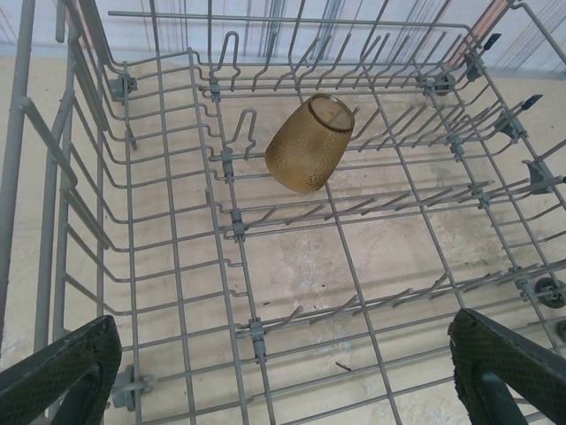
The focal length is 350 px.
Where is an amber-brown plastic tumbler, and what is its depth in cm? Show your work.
Location: (305, 150)
Edge pixels: (283, 185), (339, 100)
Apparent size = √((339 - 283)² + (185 - 100)²) = 102 px
Real size ≈ 9.9 cm
Depth = focal length · real size / apparent size = 350 · 9.9 / 102 = 34.0 cm
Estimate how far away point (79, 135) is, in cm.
40.6
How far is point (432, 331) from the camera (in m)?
0.375
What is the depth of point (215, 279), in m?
0.357
